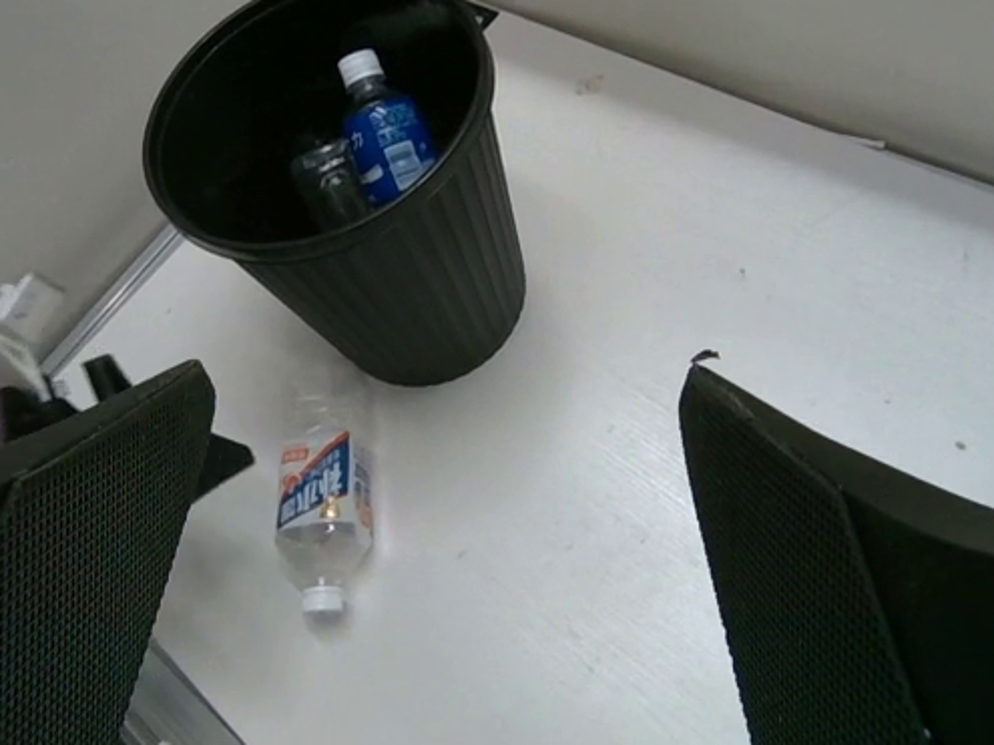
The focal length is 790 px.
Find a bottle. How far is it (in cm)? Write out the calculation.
Pixel: (392, 149)
Edges: (345, 137), (419, 111)
Size in the image = √((419 − 345)² + (137 − 111)²) = 78 px
Physical size ≈ 5.9 cm
Distance = focal length × physical size ÷ size in the image = 790 × 5.9 ÷ 78 = 59.8 cm
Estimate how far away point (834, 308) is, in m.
0.64
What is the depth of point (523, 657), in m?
0.56
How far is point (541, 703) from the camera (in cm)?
54.6
